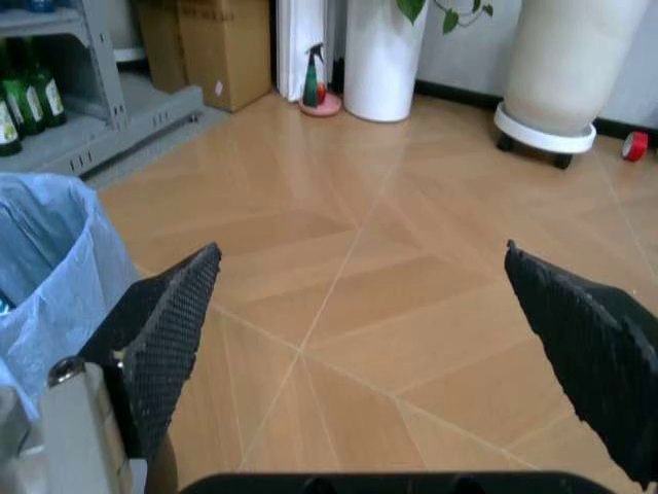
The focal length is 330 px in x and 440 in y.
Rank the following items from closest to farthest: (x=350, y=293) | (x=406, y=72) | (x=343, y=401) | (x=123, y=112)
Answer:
(x=343, y=401)
(x=350, y=293)
(x=123, y=112)
(x=406, y=72)

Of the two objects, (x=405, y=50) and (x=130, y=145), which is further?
(x=405, y=50)

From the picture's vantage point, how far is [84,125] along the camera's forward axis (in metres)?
1.120

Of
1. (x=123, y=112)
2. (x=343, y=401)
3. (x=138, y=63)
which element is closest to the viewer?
(x=343, y=401)

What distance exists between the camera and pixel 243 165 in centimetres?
124.8

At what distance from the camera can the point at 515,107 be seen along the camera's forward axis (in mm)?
1402

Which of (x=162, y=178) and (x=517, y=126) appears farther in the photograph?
(x=517, y=126)

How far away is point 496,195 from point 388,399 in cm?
83.4

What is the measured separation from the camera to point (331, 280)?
33.48 inches

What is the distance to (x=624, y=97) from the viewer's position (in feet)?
5.240

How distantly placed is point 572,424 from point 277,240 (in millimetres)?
736

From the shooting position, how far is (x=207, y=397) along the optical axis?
616 millimetres

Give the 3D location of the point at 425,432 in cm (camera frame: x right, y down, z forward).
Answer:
(17.8, 24.7, 59.8)

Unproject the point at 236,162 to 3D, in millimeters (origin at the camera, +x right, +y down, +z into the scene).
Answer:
(-337, -246, 1263)

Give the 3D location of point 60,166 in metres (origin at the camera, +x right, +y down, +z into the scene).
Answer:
(-0.793, -0.185, 0.985)

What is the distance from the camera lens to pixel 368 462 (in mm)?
557

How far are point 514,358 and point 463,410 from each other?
181mm

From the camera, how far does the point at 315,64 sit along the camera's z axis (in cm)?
159.3

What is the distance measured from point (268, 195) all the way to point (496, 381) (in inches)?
30.24

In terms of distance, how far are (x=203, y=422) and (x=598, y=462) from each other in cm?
69.9

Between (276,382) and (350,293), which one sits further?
(350,293)

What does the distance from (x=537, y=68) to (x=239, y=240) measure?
4.050 feet

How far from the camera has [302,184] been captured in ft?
3.855
